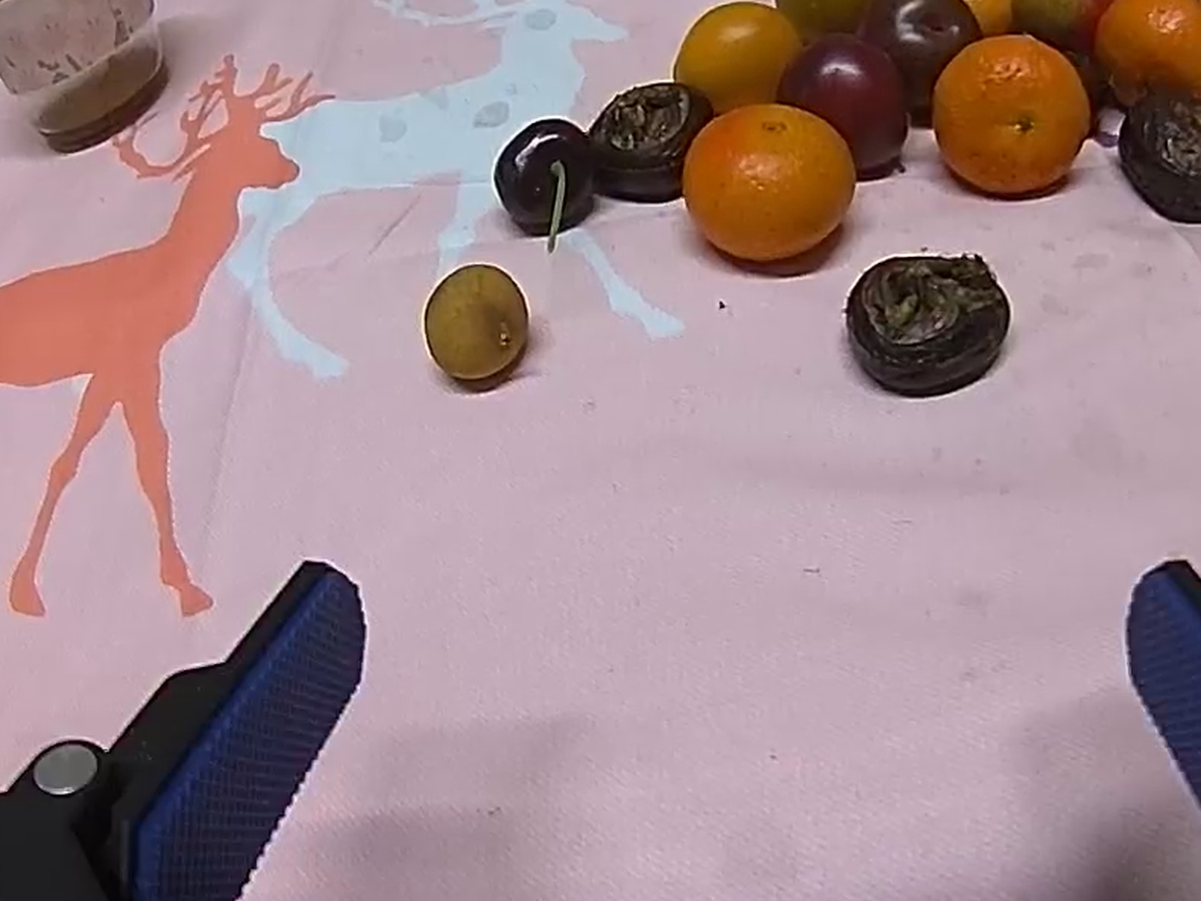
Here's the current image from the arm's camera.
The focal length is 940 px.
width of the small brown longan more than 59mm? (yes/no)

no

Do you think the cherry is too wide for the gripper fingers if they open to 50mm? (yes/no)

no

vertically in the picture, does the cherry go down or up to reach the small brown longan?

down

